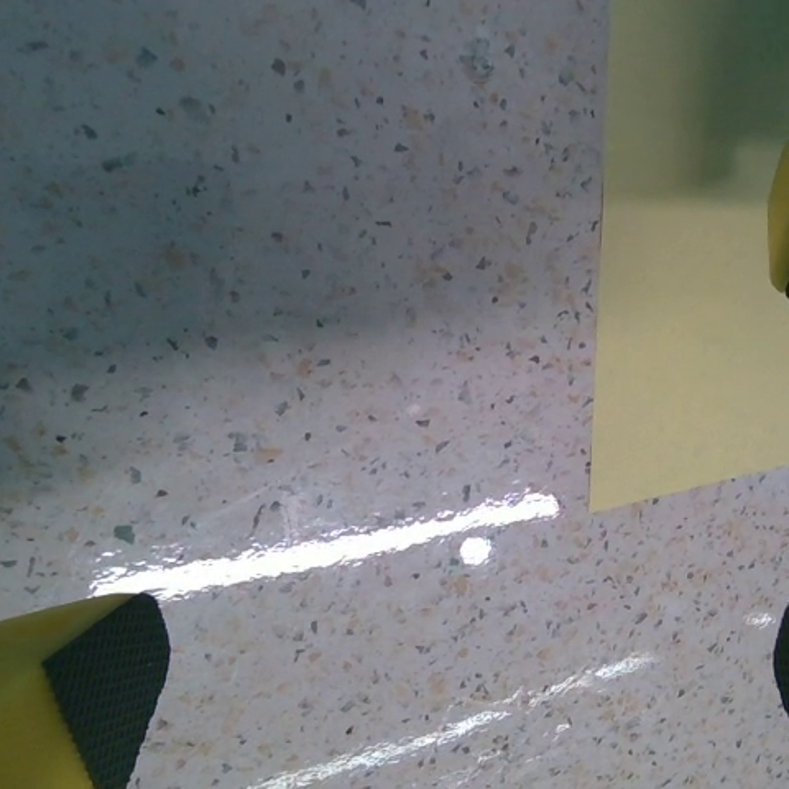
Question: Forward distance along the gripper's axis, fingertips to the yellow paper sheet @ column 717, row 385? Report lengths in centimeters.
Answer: 9.6

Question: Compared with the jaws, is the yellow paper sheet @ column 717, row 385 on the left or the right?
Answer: right

